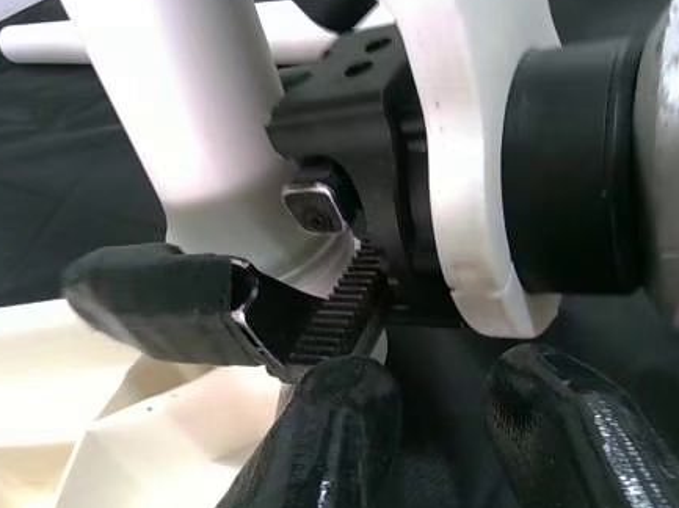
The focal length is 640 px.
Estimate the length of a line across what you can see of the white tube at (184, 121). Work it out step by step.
Real size ≈ 3.8 cm
Edges: (133, 144), (278, 79)
Size in pixels = √((278 − 133)² + (144 − 79)²) = 159 px
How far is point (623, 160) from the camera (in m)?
0.092
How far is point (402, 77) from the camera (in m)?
0.103
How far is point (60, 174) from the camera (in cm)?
36.8
